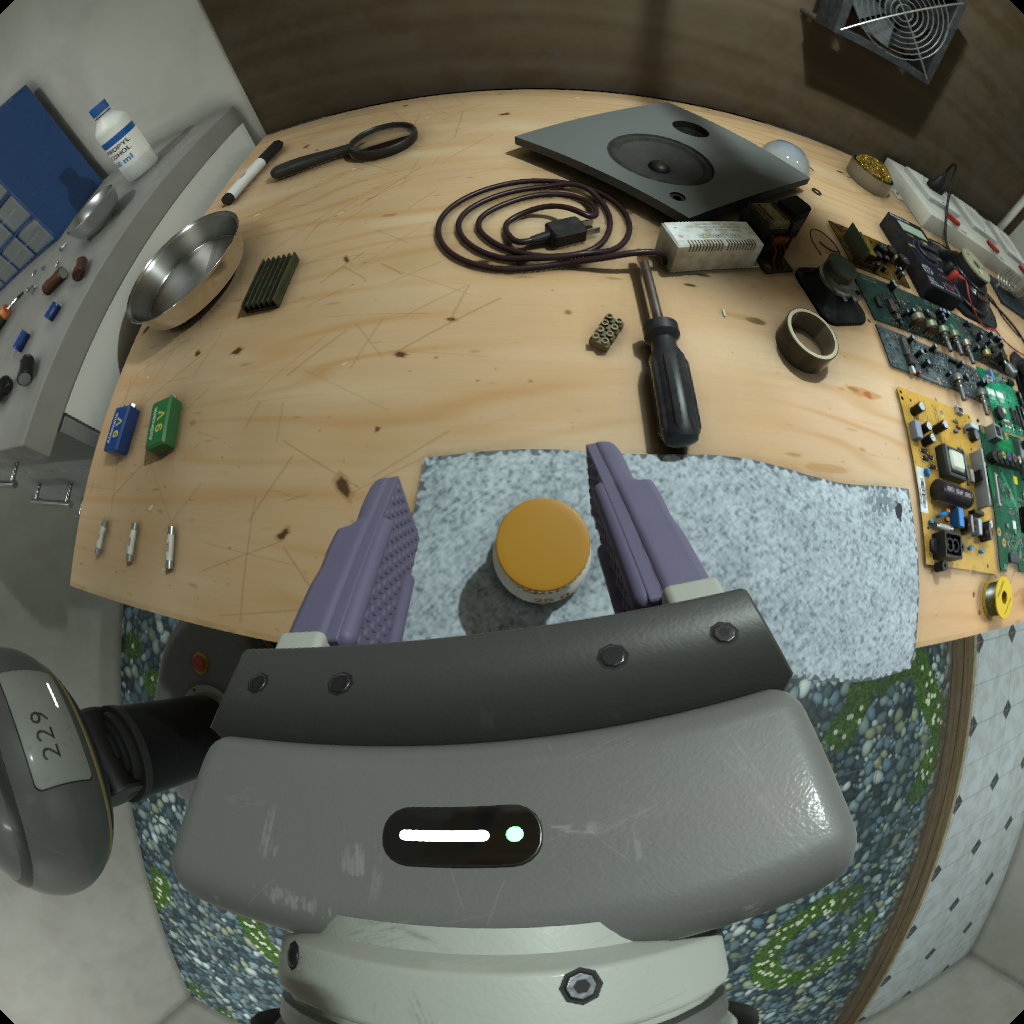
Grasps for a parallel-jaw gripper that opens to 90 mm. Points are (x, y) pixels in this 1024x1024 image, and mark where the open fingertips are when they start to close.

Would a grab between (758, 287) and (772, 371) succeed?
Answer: No

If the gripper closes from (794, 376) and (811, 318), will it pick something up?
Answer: Yes

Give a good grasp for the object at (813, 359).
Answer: [[770, 314], [834, 376]]

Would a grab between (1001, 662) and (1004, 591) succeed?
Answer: No

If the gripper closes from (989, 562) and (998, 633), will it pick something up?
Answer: Yes

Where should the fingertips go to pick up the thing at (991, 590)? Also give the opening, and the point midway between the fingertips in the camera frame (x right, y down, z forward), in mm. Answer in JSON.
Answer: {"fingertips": [[991, 567], [993, 631]], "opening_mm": 57, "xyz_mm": [424, 77, 201]}

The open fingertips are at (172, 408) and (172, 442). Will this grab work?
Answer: No

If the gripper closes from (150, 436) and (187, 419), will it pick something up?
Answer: Yes

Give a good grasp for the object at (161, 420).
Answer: [[162, 466], [174, 389]]

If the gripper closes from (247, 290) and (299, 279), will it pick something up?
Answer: Yes

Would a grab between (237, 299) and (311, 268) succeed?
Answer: Yes

